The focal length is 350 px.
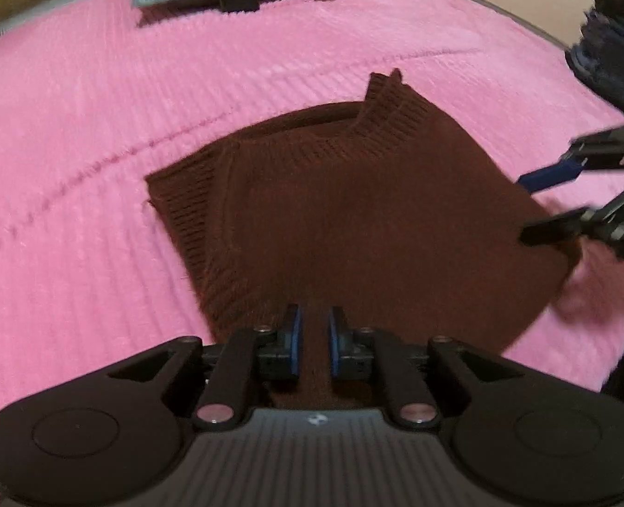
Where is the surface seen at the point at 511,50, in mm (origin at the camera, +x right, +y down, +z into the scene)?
(457, -462, 599)

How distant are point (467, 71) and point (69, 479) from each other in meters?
0.602

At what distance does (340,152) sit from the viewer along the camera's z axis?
0.245 metres

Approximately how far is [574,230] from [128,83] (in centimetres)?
49.2

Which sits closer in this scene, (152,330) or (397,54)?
(152,330)

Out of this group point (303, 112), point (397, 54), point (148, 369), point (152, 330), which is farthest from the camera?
point (397, 54)

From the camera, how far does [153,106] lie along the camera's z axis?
1.076ft

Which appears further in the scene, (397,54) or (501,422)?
(397,54)

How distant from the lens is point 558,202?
288 millimetres

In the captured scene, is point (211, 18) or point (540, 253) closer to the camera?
point (540, 253)

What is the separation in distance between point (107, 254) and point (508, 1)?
145.9 cm

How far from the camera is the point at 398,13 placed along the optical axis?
624 millimetres

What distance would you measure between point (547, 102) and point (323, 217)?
0.510m

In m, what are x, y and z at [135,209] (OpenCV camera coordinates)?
(-0.136, -0.033, 0.243)

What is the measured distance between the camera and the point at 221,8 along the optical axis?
52.6 cm

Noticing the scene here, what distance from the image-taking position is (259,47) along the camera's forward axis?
0.431 m

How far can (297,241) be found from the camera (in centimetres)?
19.5

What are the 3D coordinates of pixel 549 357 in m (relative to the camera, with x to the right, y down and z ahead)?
(0.164, 0.074, 0.192)

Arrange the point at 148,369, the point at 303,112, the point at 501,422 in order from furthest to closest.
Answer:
the point at 303,112 > the point at 148,369 > the point at 501,422

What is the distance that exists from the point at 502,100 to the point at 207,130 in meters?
0.404

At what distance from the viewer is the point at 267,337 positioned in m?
0.108

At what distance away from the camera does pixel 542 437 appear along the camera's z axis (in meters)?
0.050

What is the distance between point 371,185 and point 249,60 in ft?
0.981
